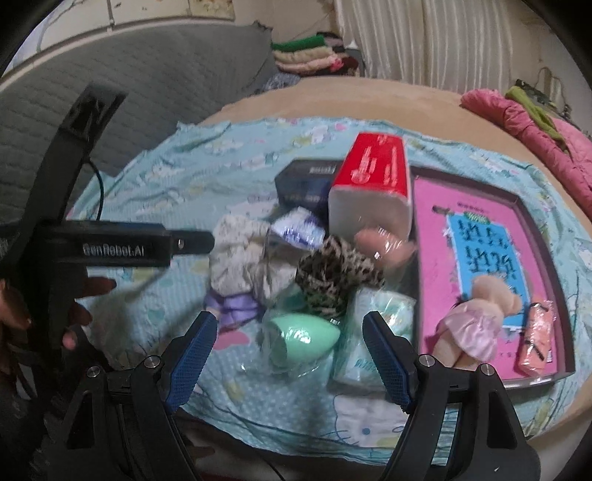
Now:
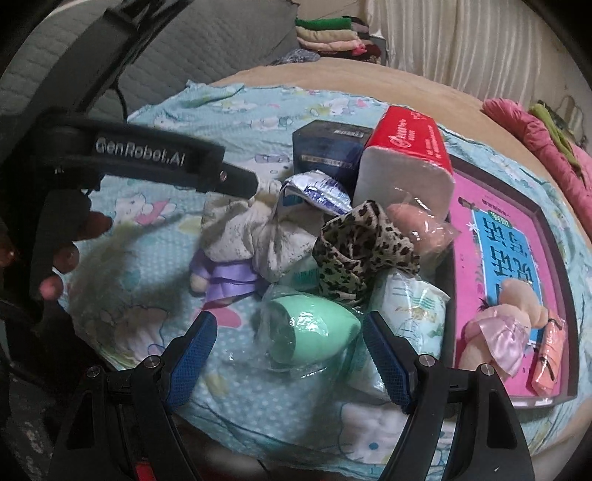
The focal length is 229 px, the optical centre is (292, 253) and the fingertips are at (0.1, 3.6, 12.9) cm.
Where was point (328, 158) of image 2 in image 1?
[307, 194]
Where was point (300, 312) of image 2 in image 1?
[288, 326]
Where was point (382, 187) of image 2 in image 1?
[348, 218]
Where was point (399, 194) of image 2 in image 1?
[362, 223]
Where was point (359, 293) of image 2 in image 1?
[338, 307]
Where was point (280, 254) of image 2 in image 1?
[271, 285]
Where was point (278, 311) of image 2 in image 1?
[273, 328]
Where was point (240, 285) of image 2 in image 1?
[245, 311]
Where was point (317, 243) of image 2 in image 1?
[297, 274]
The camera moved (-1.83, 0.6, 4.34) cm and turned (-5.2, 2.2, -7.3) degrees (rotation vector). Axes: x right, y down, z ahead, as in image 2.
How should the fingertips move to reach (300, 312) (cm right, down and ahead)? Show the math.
Same point in image 1: (288, 326)
Lens distortion: small
With the camera's turn undone = (288, 326) rotated by (5.2, -2.2, 7.3) degrees = (272, 302)
Shift in x = 272 - 300 = -28 px
Pixels from centre = 272 - 292 = -20 px
Depth = (focal length * move right - pixels from centre * move ahead) / shift = (229 * (-1.83) - (-20) * 4.34) / (-28) = (-419.07 - (-86.8)) / (-28) = -332.27 / (-28) = 11.9 cm
Right of the camera = (x - centre x) * depth / focal length = (300 - 292) * 11.9 / 229 = 0.4 cm
Down from the camera = (y - centre y) * depth / focal length = (312 - 253) * 11.9 / 229 = 3.1 cm
Offset = (right, down, depth) - fingertips = (0.4, 3.1, 11.9) - (0.1, 3.6, 12.9) = (0.3, -0.5, -1.0) cm
Would the fingertips close on that exact spot? yes
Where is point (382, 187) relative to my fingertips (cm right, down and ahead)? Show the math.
Same point in image 1: (348, 218)
Lens distortion: too large to triangulate
Depth by eye: about 15.6 cm
Right of the camera: about 6.7 cm
Down from the camera: about -4.9 cm
Offset = (right, down, depth) - fingertips = (6.7, -4.9, 15.6) - (0.1, 3.6, 12.9) = (6.6, -8.5, 2.7) cm
Would the fingertips close on that exact spot? no
